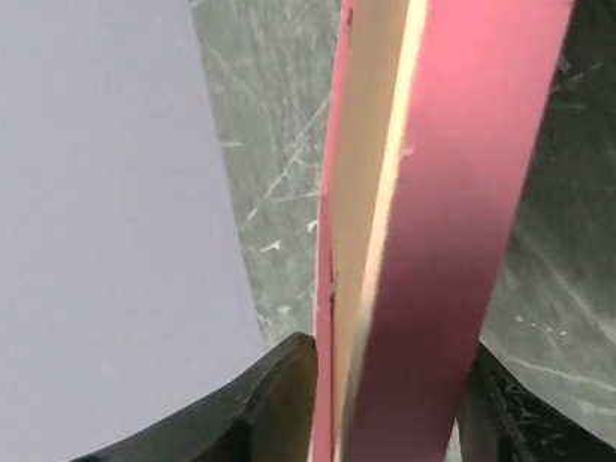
Point <71, 36> has a depth from the camera of 659 mm.
Point <75, 195> has a depth from the camera of 628 mm.
Point <81, 213> has a depth from the camera of 627 mm.
Point <75, 447> has a depth from the camera of 580 mm.
Point <564, 305> has a depth from the camera of 293 mm.
Point <497, 438> has a depth from the camera of 83 mm.
The camera is separated from point <33, 373> by 582 mm.
